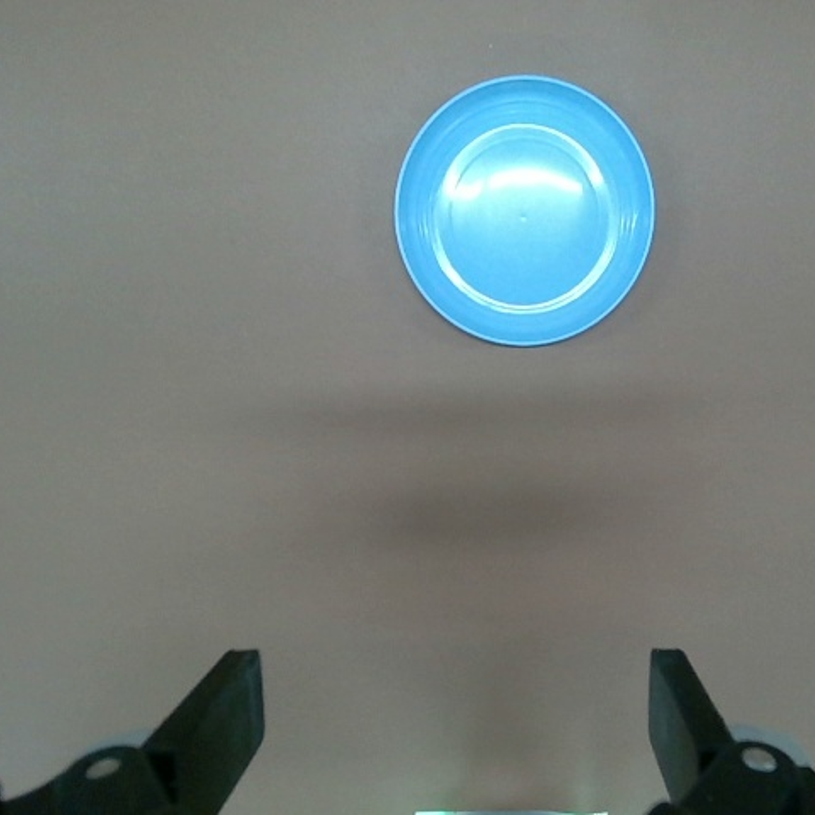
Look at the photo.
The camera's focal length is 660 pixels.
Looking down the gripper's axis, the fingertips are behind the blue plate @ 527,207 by 37 centimeters.
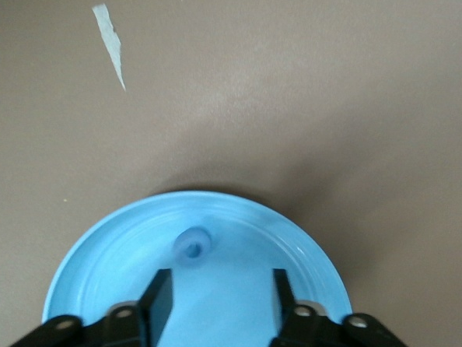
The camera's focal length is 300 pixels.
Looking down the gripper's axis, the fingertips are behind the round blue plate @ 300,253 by 3 centimeters.
